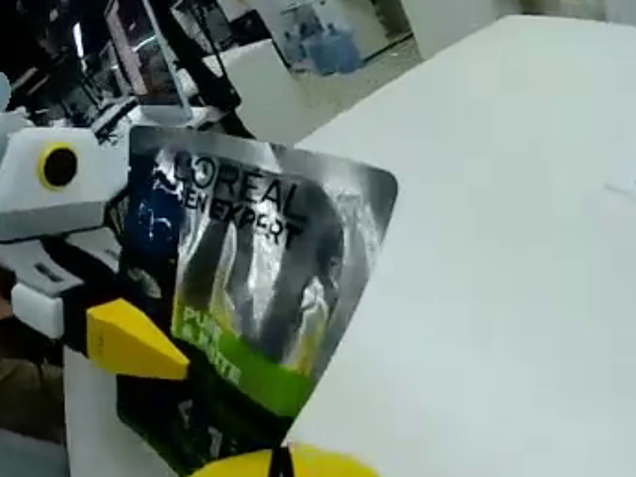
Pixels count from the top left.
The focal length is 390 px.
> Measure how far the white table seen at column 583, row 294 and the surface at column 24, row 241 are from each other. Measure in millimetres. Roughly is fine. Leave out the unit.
359
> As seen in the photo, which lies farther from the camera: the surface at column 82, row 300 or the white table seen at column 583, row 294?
white table seen at column 583, row 294
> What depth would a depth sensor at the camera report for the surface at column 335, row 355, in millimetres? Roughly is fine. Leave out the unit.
280
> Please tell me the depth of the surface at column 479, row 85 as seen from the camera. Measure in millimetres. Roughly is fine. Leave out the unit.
521
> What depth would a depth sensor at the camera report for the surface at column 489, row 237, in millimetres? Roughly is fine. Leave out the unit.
305
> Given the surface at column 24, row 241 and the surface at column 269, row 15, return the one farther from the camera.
surface at column 269, row 15
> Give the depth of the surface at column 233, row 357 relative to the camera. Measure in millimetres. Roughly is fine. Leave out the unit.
135
